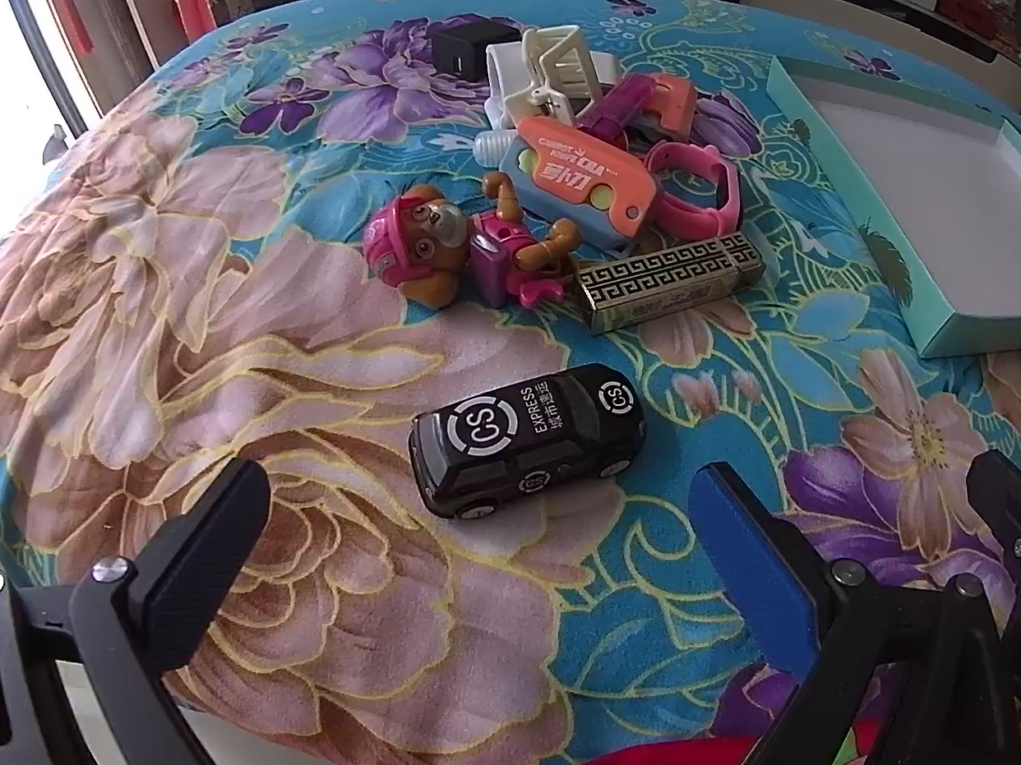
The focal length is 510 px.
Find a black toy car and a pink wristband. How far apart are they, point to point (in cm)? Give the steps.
Black toy car: at (528, 438), depth ~ 13.0 cm
Pink wristband: at (699, 191), depth ~ 22.7 cm
Offset in the image plane ~ 13.5 cm
Depth offset = 22.7 - 13.0 = 9.7 cm
Total distance = sqrt(offset in the image plane**2 + depth offset**2) = sqrt(13.5**2 + 9.7**2) = 16.6 cm
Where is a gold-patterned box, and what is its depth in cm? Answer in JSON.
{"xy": [671, 282], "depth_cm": 17.5}
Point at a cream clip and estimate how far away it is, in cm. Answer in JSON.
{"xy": [552, 73], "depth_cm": 22.0}
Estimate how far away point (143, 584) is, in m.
0.06
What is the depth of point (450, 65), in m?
0.32
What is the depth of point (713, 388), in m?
0.16
